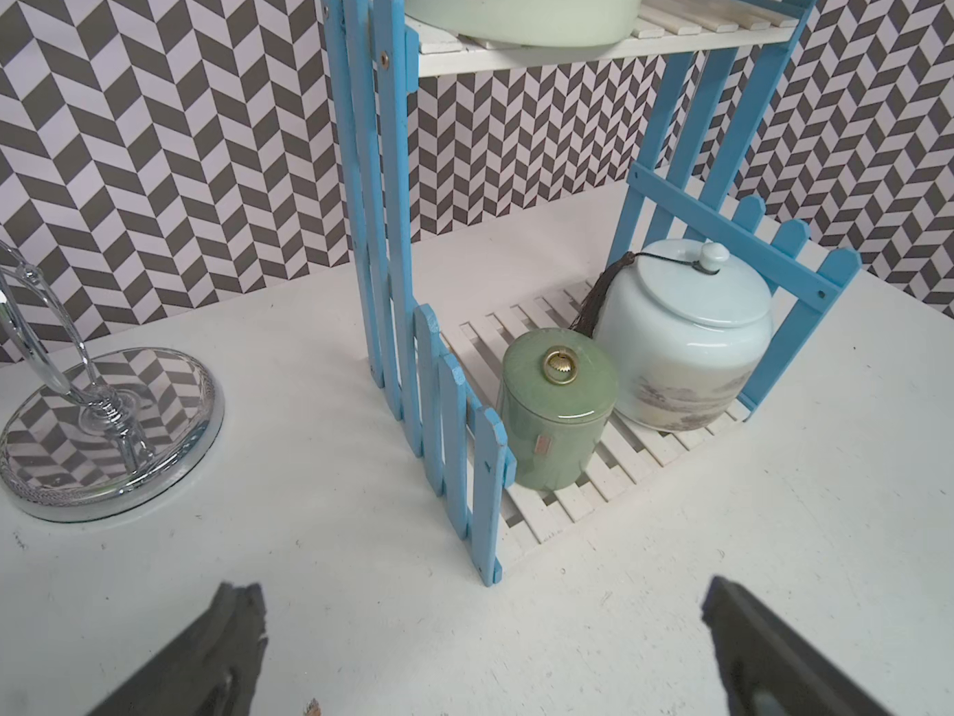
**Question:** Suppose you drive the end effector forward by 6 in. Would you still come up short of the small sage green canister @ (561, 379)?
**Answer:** Yes

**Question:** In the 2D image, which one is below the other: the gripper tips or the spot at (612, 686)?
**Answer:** The spot at (612, 686)

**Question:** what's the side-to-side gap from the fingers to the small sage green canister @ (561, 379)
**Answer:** Right by 2.7 in

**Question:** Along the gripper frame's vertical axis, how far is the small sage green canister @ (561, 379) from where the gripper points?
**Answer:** Down by 3.1 in

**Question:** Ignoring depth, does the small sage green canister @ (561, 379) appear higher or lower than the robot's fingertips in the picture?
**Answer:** Higher

